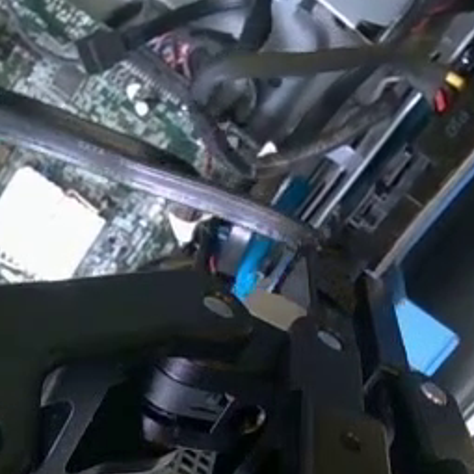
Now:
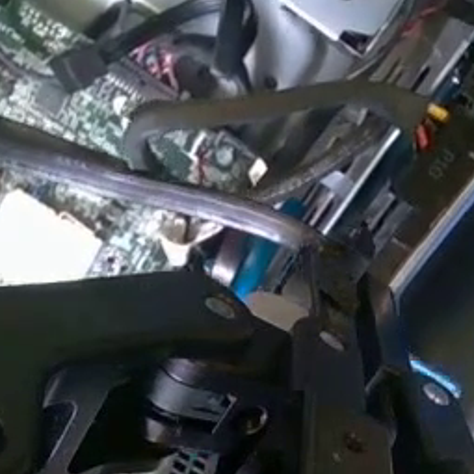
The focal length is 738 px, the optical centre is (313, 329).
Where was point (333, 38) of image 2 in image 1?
[351, 27]
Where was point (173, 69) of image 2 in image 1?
[188, 60]
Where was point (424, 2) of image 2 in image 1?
[435, 0]
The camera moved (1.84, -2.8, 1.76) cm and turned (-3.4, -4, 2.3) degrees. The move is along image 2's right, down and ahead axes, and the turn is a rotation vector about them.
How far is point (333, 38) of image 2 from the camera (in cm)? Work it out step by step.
Match in image 1: (351, 27)
Lens distortion: small
Corrected for the turn = (351, 27) rotated by (3.4, 4, -2.3) degrees = (391, -30)
Parallax in y = -30 - 38 = -68 px
Pixels from centre = -30 - 329 = -359 px
Depth = (focal length * move down - pixels from centre * move ahead) / parallax = (738 * (-2.8) - (-359) * 1.76) / (-68) = (-2066.4 - (-631.84)) / (-68) = -1434.56 / (-68) = 21.1 cm
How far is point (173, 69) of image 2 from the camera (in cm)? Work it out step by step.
Match in image 1: (188, 60)
Lens distortion: small
Corrected for the turn = (188, 60) rotated by (3.4, 4, -2.3) degrees = (226, 17)
Parallax in x = 226 - 173 = 53 px
Pixels from centre = 226 - 313 = -87 px
Depth = (focal length * move right - pixels from centre * move ahead) / parallax = (738 * 1.84 - (-87) * 1.76) / 53 = (1357.92 - (-153.12)) / 53 = 1511.04 / 53 = 28.5 cm
